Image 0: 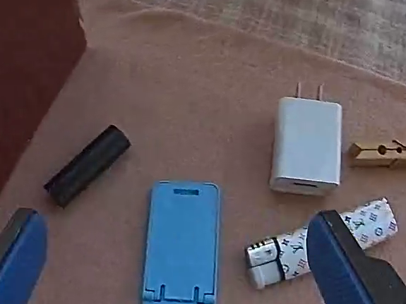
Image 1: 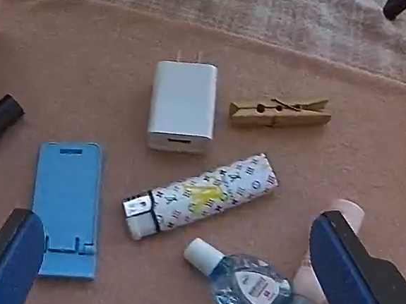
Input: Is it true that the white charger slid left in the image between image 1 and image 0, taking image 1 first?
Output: no
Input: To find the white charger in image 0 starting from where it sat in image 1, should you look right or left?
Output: right
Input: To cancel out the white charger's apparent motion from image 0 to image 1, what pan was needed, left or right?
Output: left
